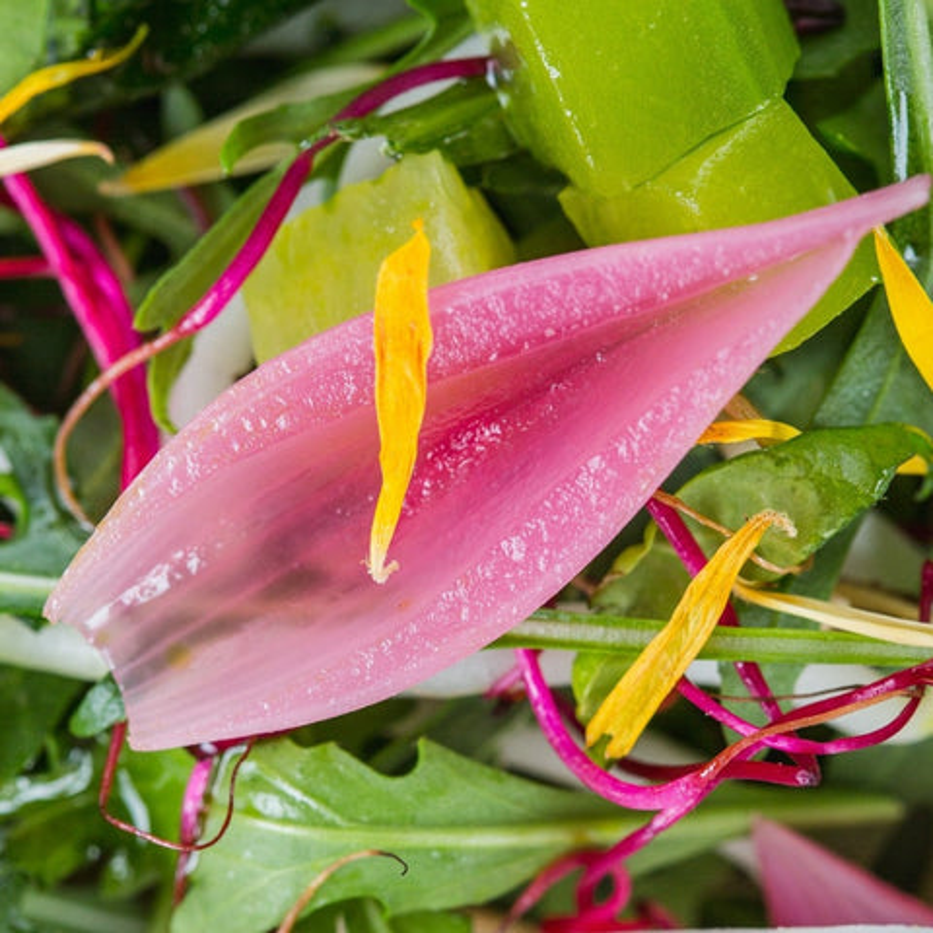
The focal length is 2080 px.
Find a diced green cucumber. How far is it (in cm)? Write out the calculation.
Pixel: (735, 199)
Edges: (564, 191), (852, 195)
Apparent size = sqrt((852 - 564)**2 + (195 - 191)**2) = 288 px
Actual size ~ 1.3 cm
Depth = focal length * actual size / apparent size = 2080 * 1.3 / 288 = 9.4 cm
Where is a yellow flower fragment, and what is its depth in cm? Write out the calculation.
Pixel: (399, 383)
Edges: (383, 582), (418, 220)
Apparent size = sqrt((418 - 383)**2 + (582 - 220)**2) = 364 px
Actual size ~ 1.5 cm
Depth = focal length * actual size / apparent size = 2080 * 1.5 / 364 = 8.6 cm
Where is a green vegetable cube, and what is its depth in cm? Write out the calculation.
Pixel: (360, 243)
Edges: (247, 308), (481, 195)
Apparent size = sqrt((481 - 247)**2 + (308 - 195)**2) = 260 px
Actual size ~ 1.2 cm
Depth = focal length * actual size / apparent size = 2080 * 1.2 / 260 = 9.6 cm
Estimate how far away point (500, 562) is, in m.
0.09
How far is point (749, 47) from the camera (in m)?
0.09
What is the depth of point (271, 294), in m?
0.10
